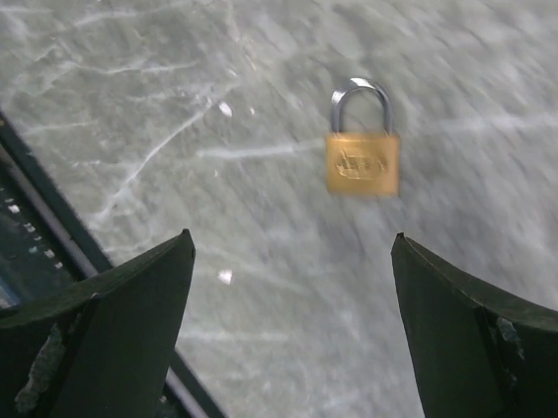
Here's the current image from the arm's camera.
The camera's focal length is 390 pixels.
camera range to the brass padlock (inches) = 8.0
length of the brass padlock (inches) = 2.4
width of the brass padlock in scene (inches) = 1.4
